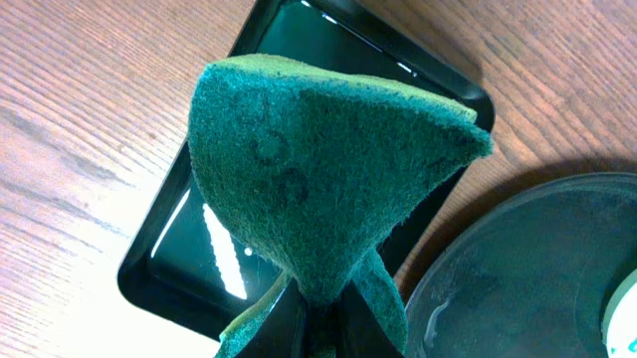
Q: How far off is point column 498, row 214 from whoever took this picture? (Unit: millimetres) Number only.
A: 288
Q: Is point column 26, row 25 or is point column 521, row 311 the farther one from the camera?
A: point column 521, row 311
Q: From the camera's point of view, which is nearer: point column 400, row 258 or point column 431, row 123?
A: point column 431, row 123
